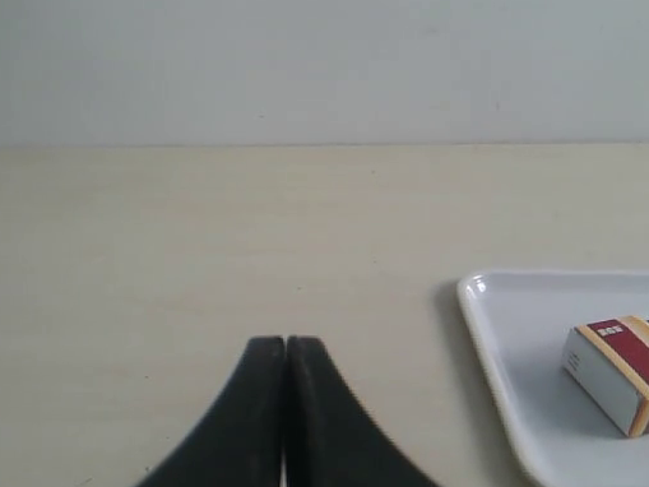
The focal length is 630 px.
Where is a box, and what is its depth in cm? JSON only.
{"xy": [633, 376], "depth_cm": 32.5}
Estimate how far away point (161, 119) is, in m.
0.667
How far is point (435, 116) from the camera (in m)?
0.670
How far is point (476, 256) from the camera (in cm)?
49.5
